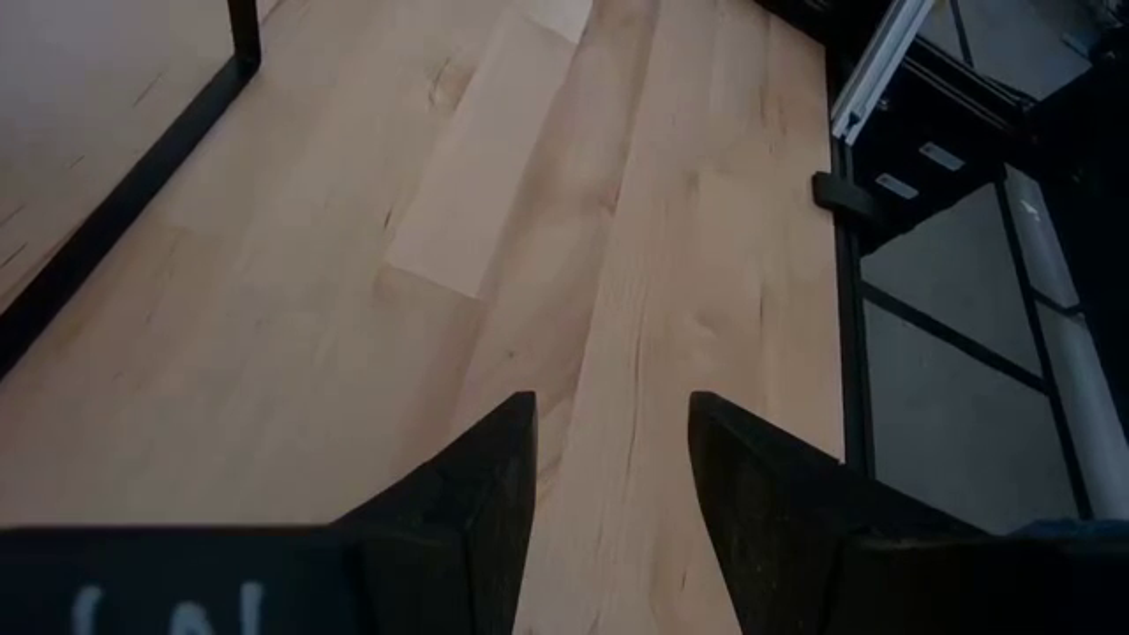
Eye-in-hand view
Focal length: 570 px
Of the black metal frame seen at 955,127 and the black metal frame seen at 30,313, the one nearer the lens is the black metal frame seen at 30,313.
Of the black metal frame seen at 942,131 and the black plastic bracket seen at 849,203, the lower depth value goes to the black plastic bracket.
